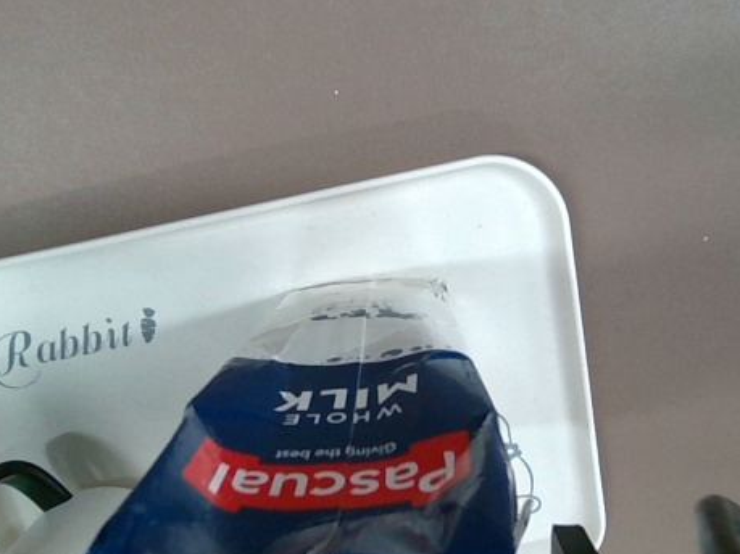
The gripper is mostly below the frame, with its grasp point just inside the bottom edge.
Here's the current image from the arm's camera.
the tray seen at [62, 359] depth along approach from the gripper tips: 13.2 cm.
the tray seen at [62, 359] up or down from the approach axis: Up.
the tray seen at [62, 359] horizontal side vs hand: Left.
